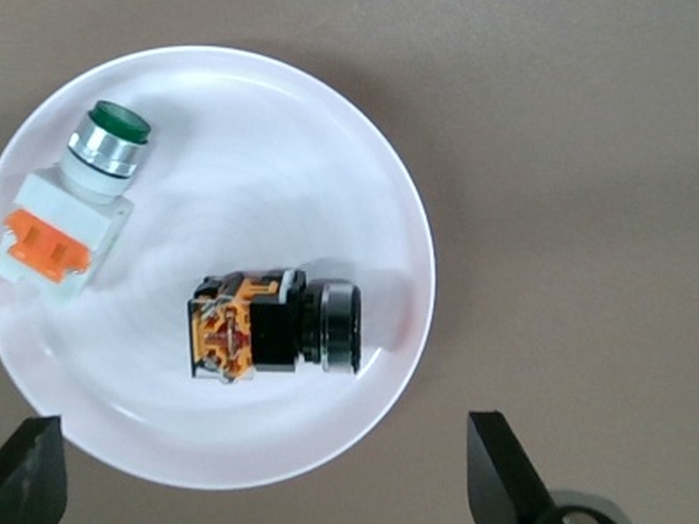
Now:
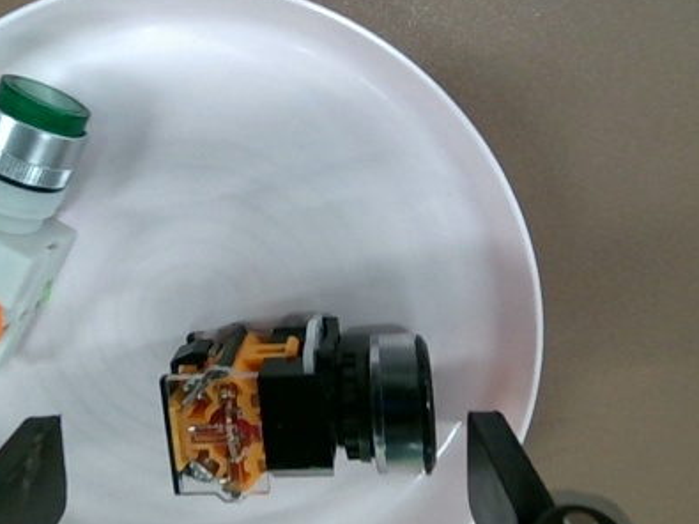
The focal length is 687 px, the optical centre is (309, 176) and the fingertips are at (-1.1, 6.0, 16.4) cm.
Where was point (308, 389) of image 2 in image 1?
[281, 313]
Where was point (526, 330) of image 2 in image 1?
[425, 287]
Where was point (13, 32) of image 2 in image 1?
[104, 74]
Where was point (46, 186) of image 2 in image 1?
[121, 174]
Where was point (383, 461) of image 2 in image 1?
[326, 363]
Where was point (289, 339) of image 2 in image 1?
[271, 282]
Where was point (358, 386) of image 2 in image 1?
[313, 315]
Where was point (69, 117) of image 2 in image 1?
[138, 131]
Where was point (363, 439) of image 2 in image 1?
[314, 348]
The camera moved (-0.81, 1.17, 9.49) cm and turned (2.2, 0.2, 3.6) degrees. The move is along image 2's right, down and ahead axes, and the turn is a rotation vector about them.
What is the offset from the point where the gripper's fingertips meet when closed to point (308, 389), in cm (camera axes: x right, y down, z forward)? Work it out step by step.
Match in image 1: (281, 313)
Lens distortion: small
Corrected for the turn = (281, 313) rotated by (-2.2, -0.2, -3.6) degrees = (288, 342)
Parallax in y = 342 - 389 = -47 px
Pixels from centre = 342 - 176 = 166 px
Depth = (focal length * move down - pixels from centre * move ahead) / parallax = (687 * 1.17 - 166 * 9.49) / (-47) = (803.79 - 1575.34) / (-47) = -771.55 / (-47) = 16.4 cm
Right of the camera = (x - centre x) * depth / focal length = (308 - 309) * 16.4 / 687 = 0.0 cm
Down from the camera = (y - centre y) * depth / focal length = (389 - 176) * 16.4 / 687 = 5.1 cm
From the fingertips = (right, down, depth) - fingertips = (0.0, 5.1, 16.4) - (-1.1, 6.0, 16.4) = (1.1, -0.9, 0.0) cm
Between the fingers? yes
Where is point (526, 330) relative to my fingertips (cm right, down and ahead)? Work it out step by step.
Match in image 1: (425, 287)
Lens distortion: small
Corrected for the turn = (425, 287) rotated by (-2.2, -0.2, -3.6) degrees = (431, 307)
Parallax in x = 431 - 526 = -95 px
Pixels from centre = 431 - 309 = 122 px
Depth = (focal length * move right - pixels from centre * move ahead) / parallax = (687 * (-0.81) - 122 * 9.49) / (-95) = (-556.47 - 1157.78) / (-95) = -1714.25 / (-95) = 18.0 cm
Right of the camera = (x - centre x) * depth / focal length = (526 - 309) * 18.0 / 687 = 5.7 cm
Down from the camera = (y - centre y) * depth / focal length = (330 - 176) * 18.0 / 687 = 4.0 cm
From the fingertips = (right, down, depth) - fingertips = (5.7, 4.0, 18.0) - (-1.1, 6.0, 16.4) = (6.8, -2.0, 1.6) cm
Between the fingers? no
